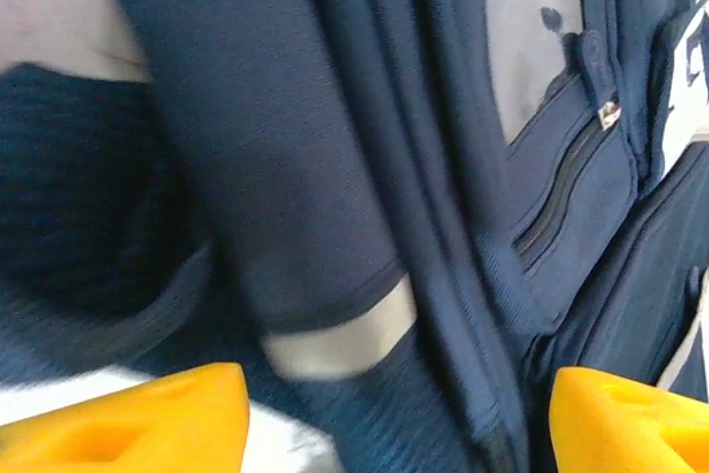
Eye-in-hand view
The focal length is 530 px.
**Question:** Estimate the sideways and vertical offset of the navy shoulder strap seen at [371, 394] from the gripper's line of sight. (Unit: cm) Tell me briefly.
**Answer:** You'd go 0.6 cm to the left and 1.3 cm down.

